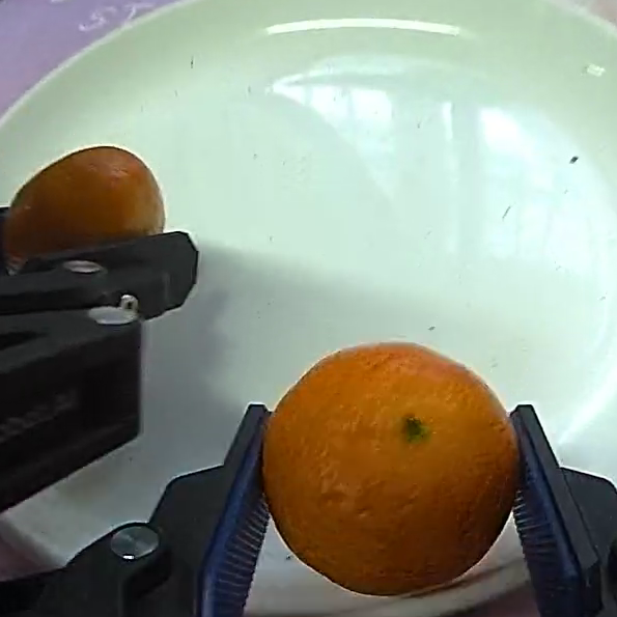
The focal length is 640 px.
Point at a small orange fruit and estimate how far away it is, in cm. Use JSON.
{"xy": [387, 450], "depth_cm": 9.3}
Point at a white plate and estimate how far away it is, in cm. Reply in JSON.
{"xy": [455, 165], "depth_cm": 21.5}
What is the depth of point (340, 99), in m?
0.240
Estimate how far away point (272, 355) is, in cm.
17.3
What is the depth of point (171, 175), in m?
0.223
